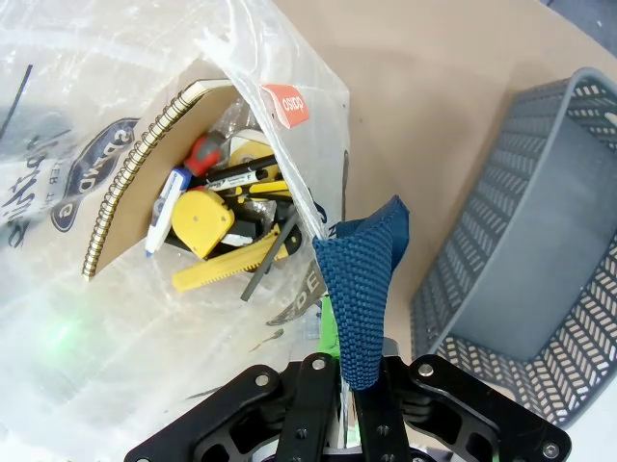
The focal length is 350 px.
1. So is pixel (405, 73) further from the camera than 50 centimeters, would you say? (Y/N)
N
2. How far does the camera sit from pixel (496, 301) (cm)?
34
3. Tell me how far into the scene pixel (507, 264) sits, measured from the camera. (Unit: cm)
32
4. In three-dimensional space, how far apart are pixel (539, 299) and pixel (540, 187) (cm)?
13
